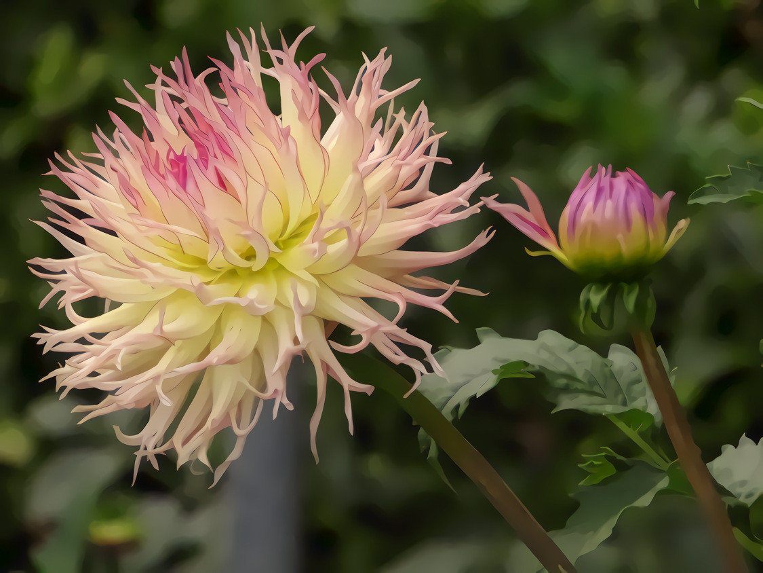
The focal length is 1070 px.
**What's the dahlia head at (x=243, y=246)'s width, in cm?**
13.8 centimeters

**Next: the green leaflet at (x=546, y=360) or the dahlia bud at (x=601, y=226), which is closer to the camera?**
the dahlia bud

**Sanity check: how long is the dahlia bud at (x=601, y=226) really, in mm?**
63 millimeters

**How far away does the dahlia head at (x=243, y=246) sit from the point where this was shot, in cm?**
32.6 centimeters

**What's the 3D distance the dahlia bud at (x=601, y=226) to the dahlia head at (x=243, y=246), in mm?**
111 millimeters

